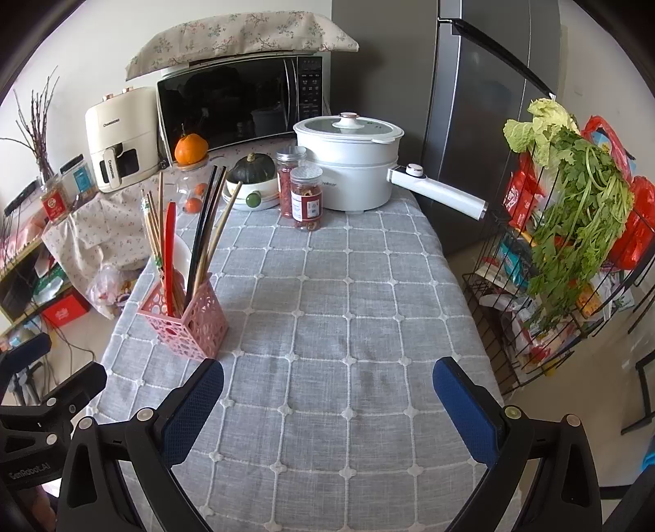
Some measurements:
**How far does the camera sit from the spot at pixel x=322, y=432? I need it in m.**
Relative to the camera, the spot at pixel x=322, y=432 sits at a depth of 0.245m.

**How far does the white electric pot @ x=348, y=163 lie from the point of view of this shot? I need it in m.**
The depth at the white electric pot @ x=348, y=163 is 0.434m.

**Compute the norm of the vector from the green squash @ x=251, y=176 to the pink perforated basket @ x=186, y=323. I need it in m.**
As the crow flies, the green squash @ x=251, y=176 to the pink perforated basket @ x=186, y=323 is 0.386m.

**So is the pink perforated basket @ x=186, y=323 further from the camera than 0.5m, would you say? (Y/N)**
N

